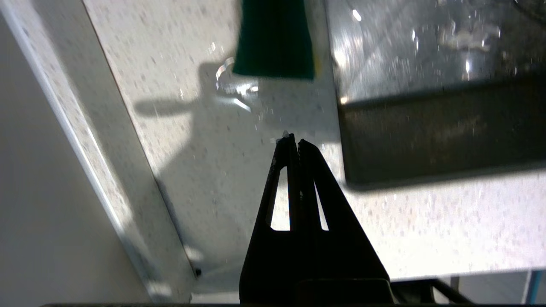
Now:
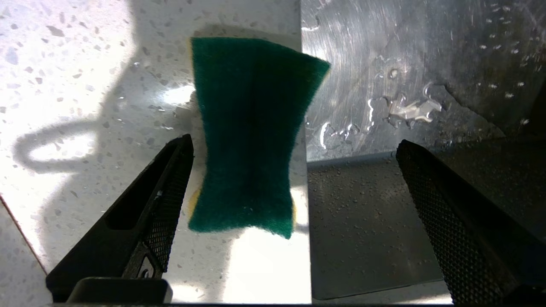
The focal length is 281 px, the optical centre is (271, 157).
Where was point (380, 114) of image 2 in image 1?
[429, 46]
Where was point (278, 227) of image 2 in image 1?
[303, 71]
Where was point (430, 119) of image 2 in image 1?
[487, 48]
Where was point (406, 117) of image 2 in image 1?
[457, 45]
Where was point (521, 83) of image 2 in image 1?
out of view
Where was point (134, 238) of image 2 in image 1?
on the gripper
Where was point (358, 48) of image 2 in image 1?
out of view
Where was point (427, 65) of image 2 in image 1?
out of view
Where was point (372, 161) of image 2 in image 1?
[422, 97]
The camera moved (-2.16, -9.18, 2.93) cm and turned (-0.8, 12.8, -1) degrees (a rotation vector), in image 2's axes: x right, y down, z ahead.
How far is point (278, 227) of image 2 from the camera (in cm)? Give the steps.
In image 1: (303, 71)
Lens distortion: small
Corrected for the turn = (303, 71) rotated by (0.8, -12.8, 1) degrees = (242, 67)
Disparity in y = 67 − 227 = -160 px
Pixels from centre = 67 − 157 = -90 px
Depth = (focal length × move down − pixels from centre × move ahead) / disparity = (281 × (-9.18) − (-90) × 2.93) / (-160) = (-2579.58 − (-263.7)) / (-160) = -2315.88 / (-160) = 14.5 cm
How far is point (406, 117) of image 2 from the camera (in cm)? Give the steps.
In image 1: (457, 45)
Lens distortion: small
Corrected for the turn = (457, 45) rotated by (0.8, -12.8, 1) degrees = (380, 55)
Disparity in y = 55 − 117 = -62 px
Pixels from centre = 55 − 157 = -102 px
Depth = (focal length × move down − pixels from centre × move ahead) / disparity = (281 × (-9.18) − (-102) × 2.93) / (-62) = (-2579.58 − (-298.86)) / (-62) = -2280.72 / (-62) = 36.8 cm
